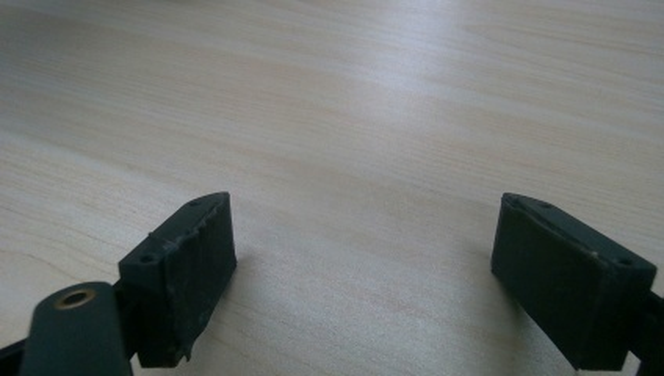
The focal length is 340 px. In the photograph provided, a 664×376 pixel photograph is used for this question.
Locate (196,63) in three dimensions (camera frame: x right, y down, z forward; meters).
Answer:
(-0.064, -0.059, 0.161)

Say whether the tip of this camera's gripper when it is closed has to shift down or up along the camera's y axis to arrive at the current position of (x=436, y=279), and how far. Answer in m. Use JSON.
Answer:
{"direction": "down", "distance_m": 0.021}

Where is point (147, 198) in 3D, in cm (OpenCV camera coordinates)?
(-6.3, 0.4, 11.7)

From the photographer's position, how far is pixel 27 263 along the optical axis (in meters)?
0.10

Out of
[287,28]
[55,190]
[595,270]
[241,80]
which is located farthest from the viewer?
[287,28]

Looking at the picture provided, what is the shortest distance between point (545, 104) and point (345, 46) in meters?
0.10

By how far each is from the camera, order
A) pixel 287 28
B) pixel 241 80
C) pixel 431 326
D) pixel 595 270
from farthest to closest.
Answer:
pixel 287 28 > pixel 241 80 > pixel 431 326 > pixel 595 270

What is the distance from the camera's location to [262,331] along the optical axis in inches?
3.62

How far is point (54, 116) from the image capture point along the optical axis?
14.0cm

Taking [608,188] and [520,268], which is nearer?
[520,268]

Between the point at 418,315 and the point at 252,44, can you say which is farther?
the point at 252,44

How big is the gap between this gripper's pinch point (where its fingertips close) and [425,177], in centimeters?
2.9

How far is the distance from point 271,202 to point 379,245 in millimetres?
39

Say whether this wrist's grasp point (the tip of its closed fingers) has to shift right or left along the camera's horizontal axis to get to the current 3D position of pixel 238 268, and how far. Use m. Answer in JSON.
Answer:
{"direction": "left", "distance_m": 0.037}

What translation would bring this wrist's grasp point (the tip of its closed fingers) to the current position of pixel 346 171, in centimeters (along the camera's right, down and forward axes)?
(-0.3, -1.2, 1.1)

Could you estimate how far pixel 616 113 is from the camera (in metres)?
0.14

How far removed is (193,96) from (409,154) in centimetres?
9.5

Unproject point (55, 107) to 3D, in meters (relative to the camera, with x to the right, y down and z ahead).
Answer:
(-0.117, -0.034, 0.144)

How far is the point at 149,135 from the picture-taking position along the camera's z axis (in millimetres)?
134

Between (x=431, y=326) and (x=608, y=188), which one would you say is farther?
(x=608, y=188)

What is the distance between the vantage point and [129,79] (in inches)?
6.08

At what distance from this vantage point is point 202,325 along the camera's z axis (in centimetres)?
7.2

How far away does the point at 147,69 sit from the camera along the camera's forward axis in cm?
15.9

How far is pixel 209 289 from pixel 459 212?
8.1cm

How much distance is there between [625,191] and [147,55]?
0.21 meters

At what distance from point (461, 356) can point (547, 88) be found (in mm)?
126

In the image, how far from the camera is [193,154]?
0.421 ft
